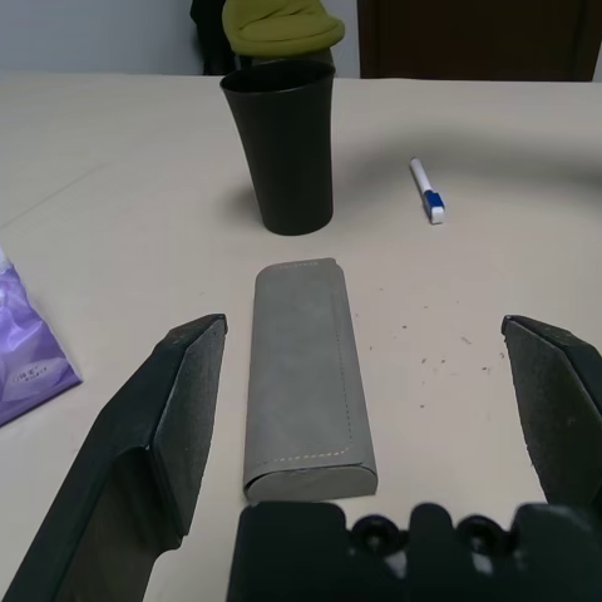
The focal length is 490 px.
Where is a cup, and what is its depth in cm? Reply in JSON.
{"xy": [281, 99], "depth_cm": 31.7}
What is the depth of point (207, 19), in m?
2.201
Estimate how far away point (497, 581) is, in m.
0.054
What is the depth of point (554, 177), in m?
0.427
